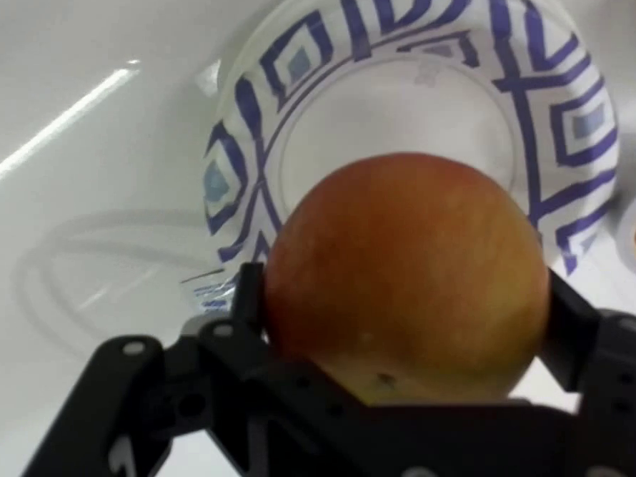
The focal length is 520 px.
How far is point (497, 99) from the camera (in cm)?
20.7
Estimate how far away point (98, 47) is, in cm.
19.7
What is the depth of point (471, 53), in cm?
18.9
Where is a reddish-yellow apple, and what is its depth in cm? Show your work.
Location: (406, 248)
Endpoints: (266, 278), (548, 278)
Apparent size = 548 - 266 = 282 px
Physical size ≈ 7.1 cm
Distance = focal length · physical size / apparent size = 520 · 7.1 / 282 = 13.1 cm
